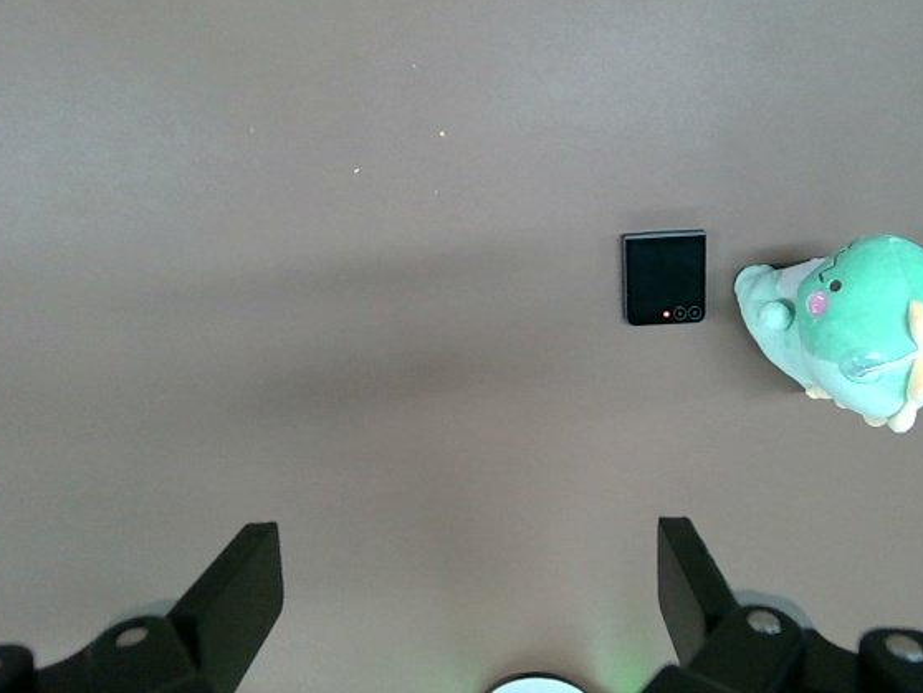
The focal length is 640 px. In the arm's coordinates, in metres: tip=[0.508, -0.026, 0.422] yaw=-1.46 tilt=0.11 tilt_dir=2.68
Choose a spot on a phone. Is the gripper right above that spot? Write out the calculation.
Phone: at (664, 263)
Spot straight below the gripper: (522, 267)
Error right in the picture ≈ 0.125 m
Error up in the picture ≈ 0.003 m
Picture right, in the arm's axes = (cos(yaw), sin(yaw)) = (cos(-1.46), sin(-1.46)) = (0.111, -0.994)
Picture up, in the arm's axes = (-sin(yaw), cos(yaw)) = (0.994, 0.111)
Move = error right × picture right + error up × picture up = 0.125 × (0.111, -0.994) + 0.003 × (0.994, 0.111) = (0.017, -0.124) m
Target = tip + move = (0.508, -0.026) + (0.017, -0.124) = (0.525, -0.150) m
Distance to move = √(0.017² + (-0.124)²) = 0.125 m
Lined up (within 0.02 m)? 0.125 ≥ 0.02, so no
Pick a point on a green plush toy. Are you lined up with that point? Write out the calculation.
Green plush toy: at (862, 321)
Spot straight below the gripper: (522, 267)
Error right in the picture ≈ 0.229 m
Error up in the picture ≈ -0.012 m
Picture right, in the arm's axes = (cos(yaw), sin(yaw)) = (cos(-1.46), sin(-1.46)) = (0.111, -0.994)
Picture up, in the arm's axes = (-sin(yaw), cos(yaw)) = (0.994, 0.111)
Move = error right × picture right + error up × picture up = 0.229 × (0.111, -0.994) + (-0.012) × (0.994, 0.111) = (0.013, -0.229) m
Target = tip + move = (0.508, -0.026) + (0.013, -0.229) = (0.521, -0.255) m
Distance to move = √(0.013² + (-0.229)²) = 0.229 m
Lined up (within 0.02 m)? 0.229 ≥ 0.02, so no
